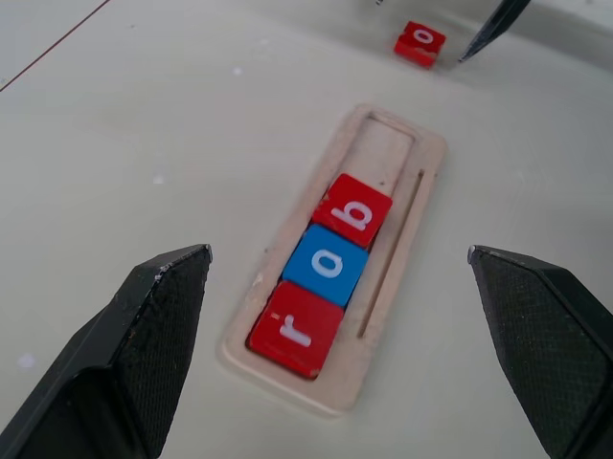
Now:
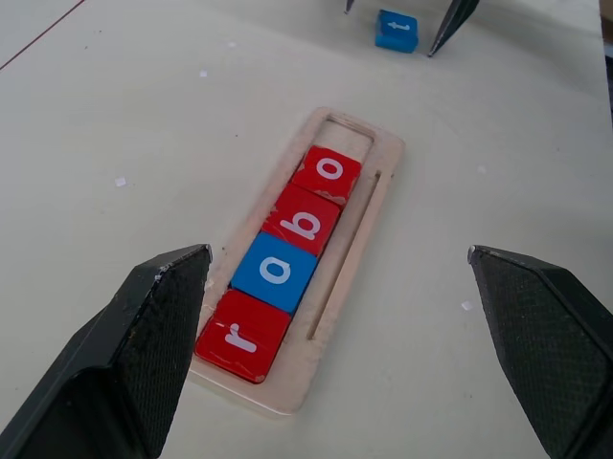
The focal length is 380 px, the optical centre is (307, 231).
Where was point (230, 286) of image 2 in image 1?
[281, 278]
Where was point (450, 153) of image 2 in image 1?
[490, 155]
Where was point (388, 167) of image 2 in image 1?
[431, 166]
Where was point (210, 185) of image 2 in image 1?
[254, 177]
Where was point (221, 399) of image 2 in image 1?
[273, 395]
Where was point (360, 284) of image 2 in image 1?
[408, 282]
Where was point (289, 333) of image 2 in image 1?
[340, 329]
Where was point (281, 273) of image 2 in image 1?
[333, 267]
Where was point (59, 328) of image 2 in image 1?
hidden
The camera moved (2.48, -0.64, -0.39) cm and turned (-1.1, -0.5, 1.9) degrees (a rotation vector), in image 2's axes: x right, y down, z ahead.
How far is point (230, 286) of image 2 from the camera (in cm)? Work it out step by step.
In image 1: (281, 278)
Lens distortion: small
Without the rotation = (281, 278) rotated by (1.1, 0.5, -1.9) degrees = (286, 271)
Disparity in x = 286 - 230 = 56 px
Pixels from centre = 286 - 307 = -21 px
Depth = (focal length * move right - pixels from centre * move ahead) / disparity = (380 * 2.48 - (-21) * (-0.39)) / 56 = (942.4 - 8.19) / 56 = 934.21 / 56 = 16.7 cm
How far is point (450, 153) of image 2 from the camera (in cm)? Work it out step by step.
In image 1: (490, 155)
Lens distortion: small
Without the rotation = (490, 155) rotated by (1.1, 0.5, -1.9) degrees = (492, 141)
Disparity in x = 492 - 450 = 42 px
Pixels from centre = 492 - 307 = 185 px
Depth = (focal length * move right - pixels from centre * move ahead) / disparity = (380 * 2.48 - 185 * (-0.39)) / 42 = (942.4 - (-72.15)) / 42 = 1014.55 / 42 = 24.2 cm
